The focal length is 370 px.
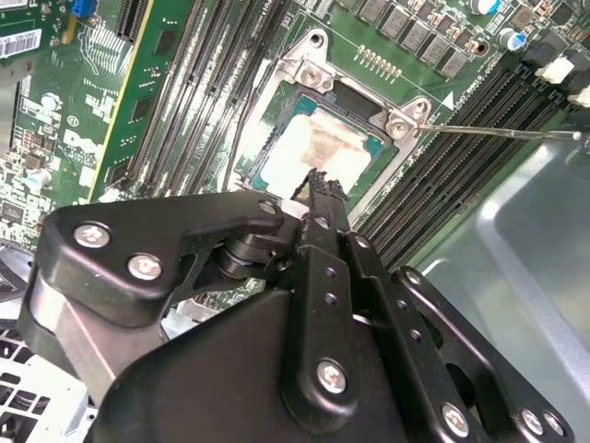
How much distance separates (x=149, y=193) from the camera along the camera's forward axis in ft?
0.626

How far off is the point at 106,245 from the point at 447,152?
159 millimetres

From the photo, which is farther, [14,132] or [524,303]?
[14,132]

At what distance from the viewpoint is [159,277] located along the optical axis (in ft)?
0.227

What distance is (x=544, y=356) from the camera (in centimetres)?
13.6

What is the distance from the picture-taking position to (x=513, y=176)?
18.6 cm

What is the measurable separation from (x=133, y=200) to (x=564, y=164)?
0.183 m

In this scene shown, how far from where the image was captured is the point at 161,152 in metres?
0.178

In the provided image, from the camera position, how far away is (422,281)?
0.392ft

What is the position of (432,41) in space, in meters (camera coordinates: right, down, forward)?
(0.056, -0.072, 0.147)

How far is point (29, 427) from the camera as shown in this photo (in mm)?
213

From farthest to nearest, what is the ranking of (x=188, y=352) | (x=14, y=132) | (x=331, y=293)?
(x=14, y=132) → (x=331, y=293) → (x=188, y=352)

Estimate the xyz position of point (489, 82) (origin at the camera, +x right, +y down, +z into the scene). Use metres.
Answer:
(0.086, -0.060, 0.158)

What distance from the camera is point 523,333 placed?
147mm

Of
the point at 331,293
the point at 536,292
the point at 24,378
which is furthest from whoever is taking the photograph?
the point at 24,378

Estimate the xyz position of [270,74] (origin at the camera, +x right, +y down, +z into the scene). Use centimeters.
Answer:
(-1.0, -6.3, 15.8)

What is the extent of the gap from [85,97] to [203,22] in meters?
0.067

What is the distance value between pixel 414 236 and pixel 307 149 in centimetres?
8.3

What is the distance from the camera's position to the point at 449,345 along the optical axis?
101 millimetres

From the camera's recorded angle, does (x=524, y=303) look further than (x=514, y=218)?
No

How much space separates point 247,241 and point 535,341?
0.121 metres

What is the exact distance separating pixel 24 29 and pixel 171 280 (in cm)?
10.7

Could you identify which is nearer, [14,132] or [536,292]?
[536,292]
